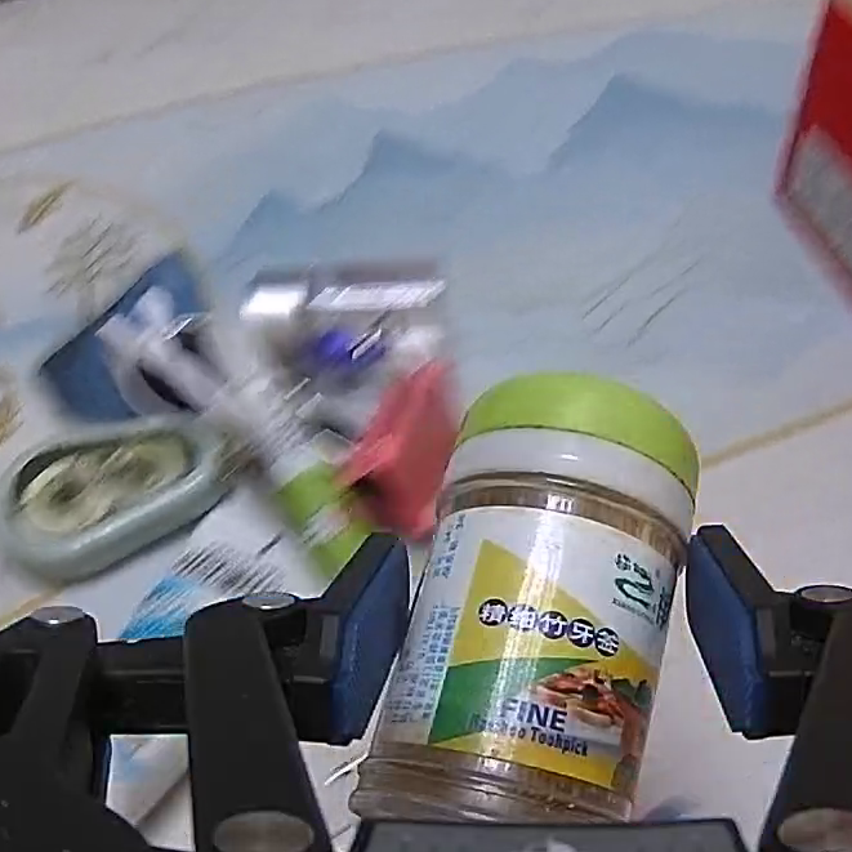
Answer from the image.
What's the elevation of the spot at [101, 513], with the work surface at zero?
Its height is 1.5 centimeters.
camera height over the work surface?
It's 26.9 centimeters up.
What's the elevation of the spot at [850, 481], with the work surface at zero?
It's 0.0 centimeters up.
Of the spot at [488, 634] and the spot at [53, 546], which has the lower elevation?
The spot at [53, 546] is lower.
